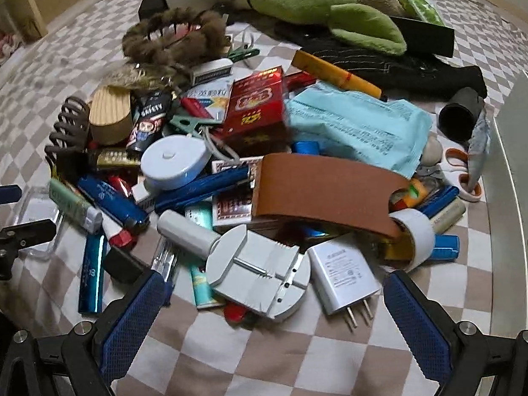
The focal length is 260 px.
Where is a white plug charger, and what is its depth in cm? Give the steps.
Pixel: (343, 277)
Edges: (317, 294), (371, 269)
Apparent span = √((371 − 317)² + (294 − 269)²) = 60 px
Physical span ≈ 3.8 cm
Distance from the camera = focal length × physical span / apparent span = 260 × 3.8 / 60 = 16.5 cm
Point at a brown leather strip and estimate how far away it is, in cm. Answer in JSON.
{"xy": [324, 190], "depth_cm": 16.7}
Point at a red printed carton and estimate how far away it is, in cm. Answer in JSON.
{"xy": [256, 105], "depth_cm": 21.6}
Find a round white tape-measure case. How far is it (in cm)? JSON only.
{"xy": [174, 162], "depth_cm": 18.9}
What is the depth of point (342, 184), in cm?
16.6
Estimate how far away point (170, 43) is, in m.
0.341
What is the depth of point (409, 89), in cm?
26.3
